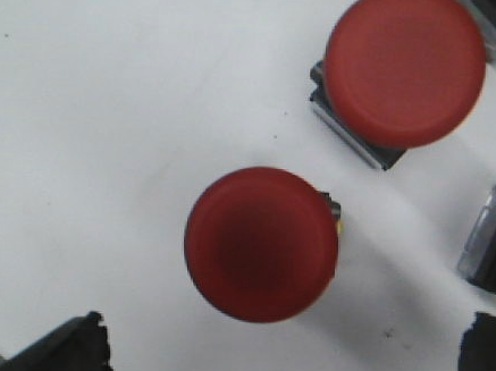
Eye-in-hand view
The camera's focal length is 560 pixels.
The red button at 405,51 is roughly 3.8 centimetres across.
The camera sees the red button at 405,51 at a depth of 13.3 centimetres.
